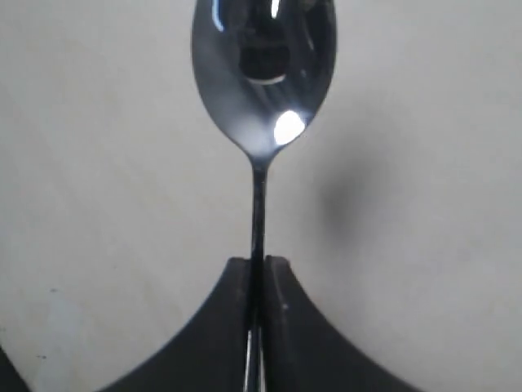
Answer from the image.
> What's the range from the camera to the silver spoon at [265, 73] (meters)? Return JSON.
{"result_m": 0.097}
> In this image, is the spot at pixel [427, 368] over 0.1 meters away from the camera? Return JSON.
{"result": true}
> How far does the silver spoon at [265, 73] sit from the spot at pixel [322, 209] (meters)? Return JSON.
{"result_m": 0.088}
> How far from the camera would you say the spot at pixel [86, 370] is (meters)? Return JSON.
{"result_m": 0.229}
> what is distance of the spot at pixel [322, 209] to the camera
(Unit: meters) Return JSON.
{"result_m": 0.172}
